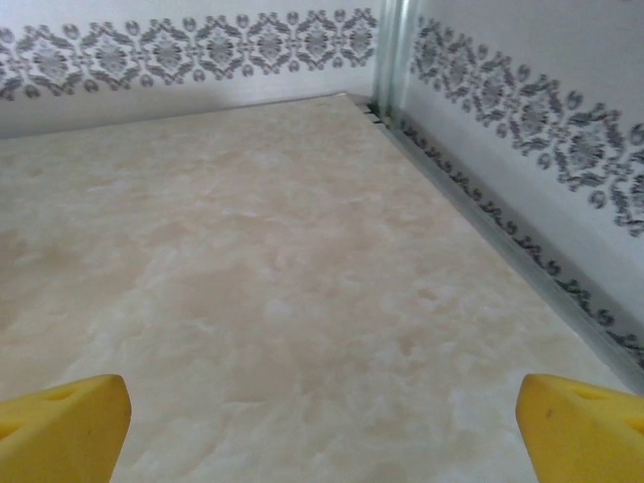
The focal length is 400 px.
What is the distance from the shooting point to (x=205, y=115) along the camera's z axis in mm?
488

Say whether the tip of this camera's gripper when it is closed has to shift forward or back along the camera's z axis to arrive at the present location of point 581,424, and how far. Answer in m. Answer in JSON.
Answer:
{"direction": "back", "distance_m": 0.020}

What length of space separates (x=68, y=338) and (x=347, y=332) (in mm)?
182

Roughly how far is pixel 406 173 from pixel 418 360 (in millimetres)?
217

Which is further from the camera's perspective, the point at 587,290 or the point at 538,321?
the point at 587,290

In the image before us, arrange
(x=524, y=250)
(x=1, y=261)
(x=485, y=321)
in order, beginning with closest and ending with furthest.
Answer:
1. (x=485, y=321)
2. (x=1, y=261)
3. (x=524, y=250)

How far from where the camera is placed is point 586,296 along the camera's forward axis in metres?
0.333

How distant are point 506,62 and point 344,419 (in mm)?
342

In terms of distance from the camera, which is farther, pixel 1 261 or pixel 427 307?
pixel 1 261

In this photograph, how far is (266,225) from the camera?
342 mm

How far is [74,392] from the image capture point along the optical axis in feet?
0.259

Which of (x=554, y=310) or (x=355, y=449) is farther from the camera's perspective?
(x=554, y=310)

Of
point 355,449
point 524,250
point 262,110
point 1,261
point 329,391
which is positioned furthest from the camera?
point 262,110

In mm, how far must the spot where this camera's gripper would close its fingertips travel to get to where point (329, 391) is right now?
150

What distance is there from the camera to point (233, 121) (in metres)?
0.480

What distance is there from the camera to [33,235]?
32.4 cm

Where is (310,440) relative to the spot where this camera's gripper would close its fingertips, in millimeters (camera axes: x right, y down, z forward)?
(-7, 70, 120)

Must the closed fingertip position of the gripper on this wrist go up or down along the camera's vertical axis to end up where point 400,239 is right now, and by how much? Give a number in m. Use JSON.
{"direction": "up", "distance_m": 0.040}

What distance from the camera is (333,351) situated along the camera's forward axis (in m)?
0.254

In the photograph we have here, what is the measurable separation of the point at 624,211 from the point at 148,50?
0.485m

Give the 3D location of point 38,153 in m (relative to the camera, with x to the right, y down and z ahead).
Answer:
(-0.301, -0.098, 0.416)

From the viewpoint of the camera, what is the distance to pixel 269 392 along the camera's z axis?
9.17 inches

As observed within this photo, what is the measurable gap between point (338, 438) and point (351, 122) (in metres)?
0.376

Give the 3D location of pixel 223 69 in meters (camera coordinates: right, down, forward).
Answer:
(-0.120, -0.215, 0.481)

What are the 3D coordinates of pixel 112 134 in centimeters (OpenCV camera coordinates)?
(-24.0, -12.7, 44.8)

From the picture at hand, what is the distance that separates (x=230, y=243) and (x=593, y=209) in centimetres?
29.2

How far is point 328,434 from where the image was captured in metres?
0.217
